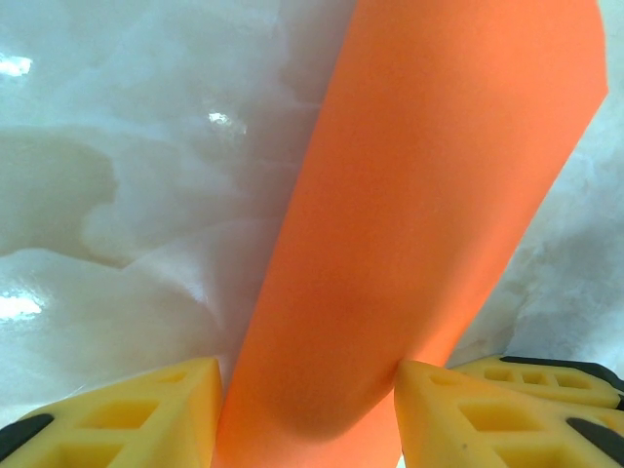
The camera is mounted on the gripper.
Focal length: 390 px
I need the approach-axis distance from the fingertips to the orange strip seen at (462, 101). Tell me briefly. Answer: About 18 mm, forward only.
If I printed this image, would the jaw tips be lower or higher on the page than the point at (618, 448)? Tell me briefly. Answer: In the image, the jaw tips appear higher than the point at (618, 448).
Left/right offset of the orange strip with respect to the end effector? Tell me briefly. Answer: Roughly 33 mm right.
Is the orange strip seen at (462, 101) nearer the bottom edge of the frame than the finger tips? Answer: No.
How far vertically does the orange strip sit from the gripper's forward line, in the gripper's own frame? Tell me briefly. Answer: 62 mm up.
